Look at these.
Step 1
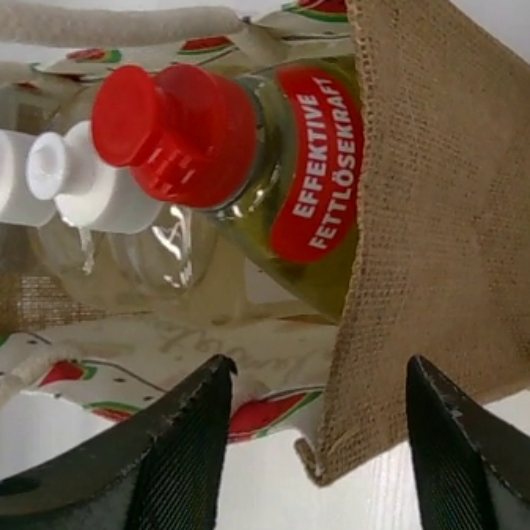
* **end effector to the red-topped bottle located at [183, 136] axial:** 17 millimetres
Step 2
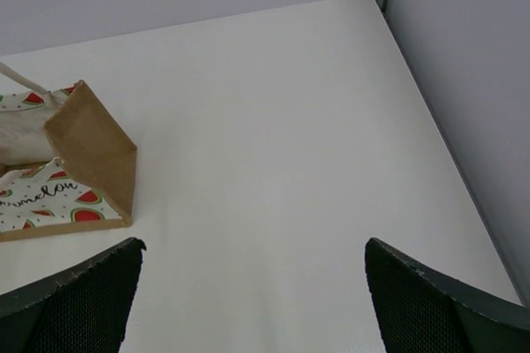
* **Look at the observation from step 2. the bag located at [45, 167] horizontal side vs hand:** left
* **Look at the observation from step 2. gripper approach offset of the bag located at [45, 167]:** 179 millimetres
